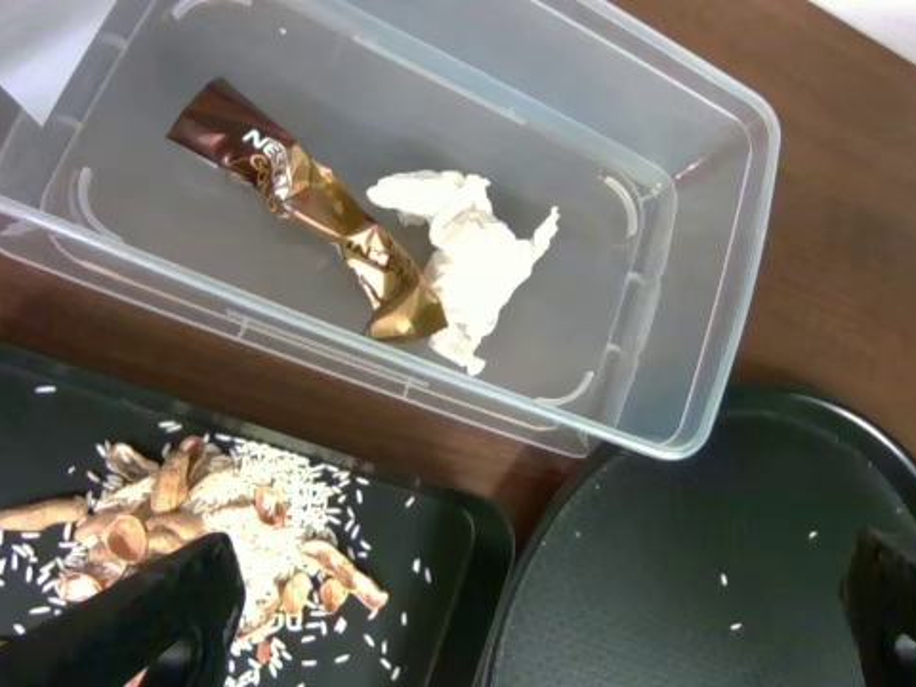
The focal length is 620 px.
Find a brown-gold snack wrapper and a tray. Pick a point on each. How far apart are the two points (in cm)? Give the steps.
Brown-gold snack wrapper: pixel (222, 126), depth ~ 27.4 cm
Tray: pixel (18, 432), depth ~ 26.6 cm
Difference across the image ~ 15.9 cm
Depth difference = 27.4 - 26.6 = 0.8 cm
Straight-line distance = sqrt(difference across the image**2 + depth difference**2) = sqrt(15.9**2 + 0.8**2) = 15.9 cm
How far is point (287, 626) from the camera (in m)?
0.291
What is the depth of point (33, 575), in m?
0.259
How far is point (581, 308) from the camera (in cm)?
36.8
